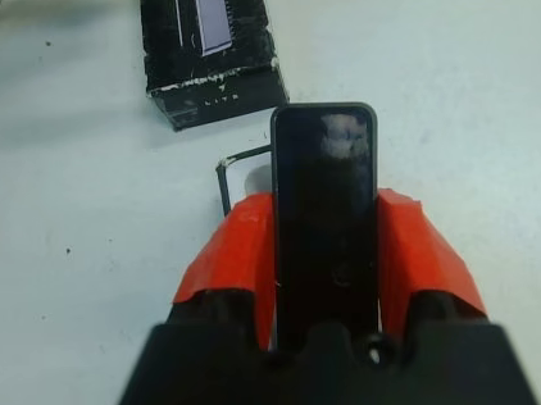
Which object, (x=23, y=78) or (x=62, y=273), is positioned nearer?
(x=62, y=273)

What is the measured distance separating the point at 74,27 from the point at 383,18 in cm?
15.6

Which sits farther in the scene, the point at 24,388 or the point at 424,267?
the point at 24,388

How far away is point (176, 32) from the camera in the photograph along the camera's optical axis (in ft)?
0.552

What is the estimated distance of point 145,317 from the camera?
0.483 ft

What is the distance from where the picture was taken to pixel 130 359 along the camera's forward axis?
0.142 meters

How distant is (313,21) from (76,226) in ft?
0.465

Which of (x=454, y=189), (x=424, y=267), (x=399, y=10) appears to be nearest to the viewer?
(x=424, y=267)

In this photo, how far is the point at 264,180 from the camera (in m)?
0.138

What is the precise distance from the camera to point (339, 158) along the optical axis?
0.113 metres

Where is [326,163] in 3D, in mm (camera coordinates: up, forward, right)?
(12, 113, 17)

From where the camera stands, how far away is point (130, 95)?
19.2cm

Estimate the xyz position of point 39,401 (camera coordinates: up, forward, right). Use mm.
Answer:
(-71, 141, -82)

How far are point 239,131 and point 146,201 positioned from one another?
0.161 feet

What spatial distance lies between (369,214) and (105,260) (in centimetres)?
10.7

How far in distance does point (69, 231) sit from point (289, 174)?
0.104m

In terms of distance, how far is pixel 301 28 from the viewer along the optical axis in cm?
19.1

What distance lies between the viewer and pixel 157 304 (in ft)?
0.487

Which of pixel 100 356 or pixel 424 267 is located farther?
pixel 100 356

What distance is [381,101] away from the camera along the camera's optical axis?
0.546ft

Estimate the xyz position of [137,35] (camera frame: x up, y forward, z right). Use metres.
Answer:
(0.082, 0.207, -0.065)

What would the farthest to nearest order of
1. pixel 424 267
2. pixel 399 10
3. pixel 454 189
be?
pixel 399 10, pixel 454 189, pixel 424 267

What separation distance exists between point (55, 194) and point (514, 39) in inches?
8.46
